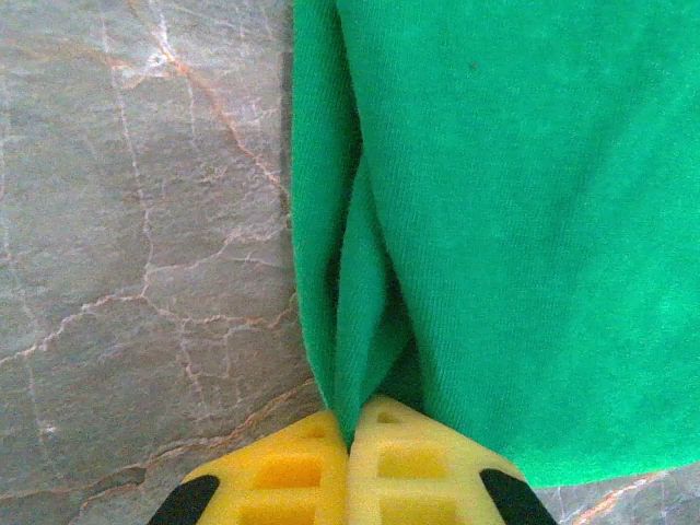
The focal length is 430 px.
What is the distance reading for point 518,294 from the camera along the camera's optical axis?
10.3 centimetres

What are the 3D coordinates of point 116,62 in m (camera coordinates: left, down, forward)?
(0.039, -0.034, 0.073)

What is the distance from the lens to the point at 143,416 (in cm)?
8.5

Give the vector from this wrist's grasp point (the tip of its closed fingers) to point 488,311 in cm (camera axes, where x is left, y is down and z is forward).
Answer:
(-3.2, -2.4, 0.6)

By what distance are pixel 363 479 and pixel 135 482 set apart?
0.05 m

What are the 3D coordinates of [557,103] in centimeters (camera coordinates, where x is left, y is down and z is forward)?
(-5.1, -3.8, 10.2)

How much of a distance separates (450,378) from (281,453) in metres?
0.04

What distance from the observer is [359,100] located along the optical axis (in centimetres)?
8.4

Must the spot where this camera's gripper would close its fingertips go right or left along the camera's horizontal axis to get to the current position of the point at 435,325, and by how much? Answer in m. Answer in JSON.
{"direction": "right", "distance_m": 0.018}

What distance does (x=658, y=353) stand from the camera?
0.12 m

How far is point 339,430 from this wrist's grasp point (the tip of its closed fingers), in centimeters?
1.6

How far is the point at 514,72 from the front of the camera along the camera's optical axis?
9.8 cm

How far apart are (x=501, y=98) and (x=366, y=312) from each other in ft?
0.19

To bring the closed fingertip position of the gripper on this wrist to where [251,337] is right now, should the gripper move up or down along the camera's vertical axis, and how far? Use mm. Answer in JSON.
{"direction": "up", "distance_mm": 19}

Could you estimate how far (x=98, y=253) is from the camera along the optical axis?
0.08 m

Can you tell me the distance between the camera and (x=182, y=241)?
0.08m

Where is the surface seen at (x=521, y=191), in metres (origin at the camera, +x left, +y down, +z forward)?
(-0.042, -0.017, 0.102)

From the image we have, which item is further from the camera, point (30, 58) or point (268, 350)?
point (268, 350)

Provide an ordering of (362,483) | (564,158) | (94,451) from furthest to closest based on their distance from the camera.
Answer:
(564,158), (94,451), (362,483)

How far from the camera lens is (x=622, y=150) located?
0.11 m

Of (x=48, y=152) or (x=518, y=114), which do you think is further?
(x=518, y=114)

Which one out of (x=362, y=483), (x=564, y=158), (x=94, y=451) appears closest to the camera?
(x=362, y=483)

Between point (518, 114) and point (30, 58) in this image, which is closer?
point (30, 58)

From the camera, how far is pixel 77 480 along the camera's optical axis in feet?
0.27

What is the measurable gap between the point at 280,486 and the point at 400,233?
0.05 m

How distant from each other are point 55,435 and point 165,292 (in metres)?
0.03
